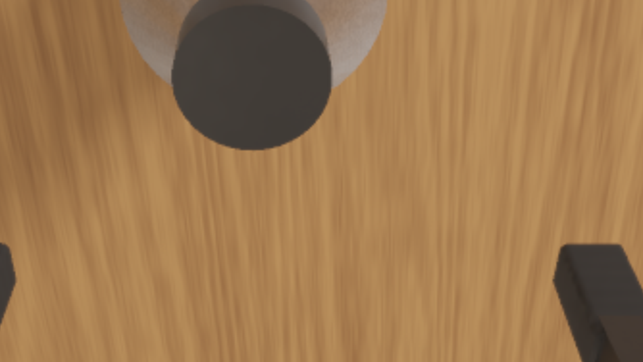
Report the depth value at the spot at (341, 266). (in cm) Roughly is fine. Format: JSON
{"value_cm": 39}
Guess how far the spot at (366, 336) is from the lens. (in cm) Roughly is fine. Format: JSON
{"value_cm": 41}
Depth reading at the spot at (576, 77)? (in cm) Roughly is fine. Format: JSON
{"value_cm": 35}
Say which is nearer to the lens: the spot at (168, 76) or the spot at (31, 345). Format: JSON
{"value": "spot at (168, 76)"}
